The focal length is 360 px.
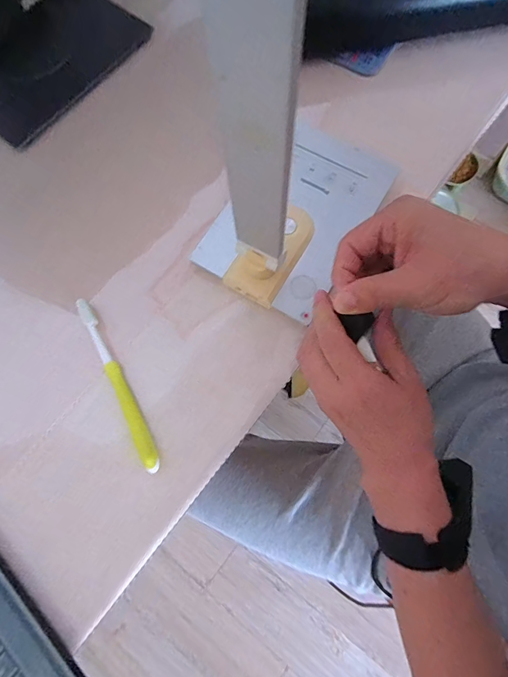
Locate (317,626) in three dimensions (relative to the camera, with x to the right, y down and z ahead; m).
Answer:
(0.171, 0.780, 0.965)

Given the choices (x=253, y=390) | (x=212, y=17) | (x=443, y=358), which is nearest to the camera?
(x=212, y=17)

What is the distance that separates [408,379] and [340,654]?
1049mm

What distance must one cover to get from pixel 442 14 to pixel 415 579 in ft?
2.009

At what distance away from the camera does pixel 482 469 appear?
1.260 ft

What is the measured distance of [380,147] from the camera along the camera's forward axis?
1.780 feet

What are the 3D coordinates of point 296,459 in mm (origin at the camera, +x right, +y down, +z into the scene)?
(64, 182, 536)

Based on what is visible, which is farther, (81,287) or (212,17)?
(81,287)

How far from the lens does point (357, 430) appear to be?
28.0cm

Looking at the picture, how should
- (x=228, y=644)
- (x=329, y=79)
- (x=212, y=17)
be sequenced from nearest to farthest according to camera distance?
(x=212, y=17)
(x=329, y=79)
(x=228, y=644)

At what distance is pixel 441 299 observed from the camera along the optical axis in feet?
0.794

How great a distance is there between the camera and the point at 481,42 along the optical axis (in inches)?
17.66

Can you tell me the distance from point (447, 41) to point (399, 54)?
0.058 m

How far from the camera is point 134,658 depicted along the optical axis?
94.4 centimetres

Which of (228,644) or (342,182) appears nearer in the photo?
(342,182)

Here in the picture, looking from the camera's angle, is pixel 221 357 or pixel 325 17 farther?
pixel 325 17

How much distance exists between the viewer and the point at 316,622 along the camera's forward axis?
968 mm

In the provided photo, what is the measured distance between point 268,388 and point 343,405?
9.6 cm

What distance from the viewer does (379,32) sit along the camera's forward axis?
440 millimetres

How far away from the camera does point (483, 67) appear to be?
0.462 m

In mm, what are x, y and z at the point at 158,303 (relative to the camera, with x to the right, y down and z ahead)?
(-102, -38, 383)

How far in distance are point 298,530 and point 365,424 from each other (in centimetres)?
27.5

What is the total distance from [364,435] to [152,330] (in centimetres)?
23.3
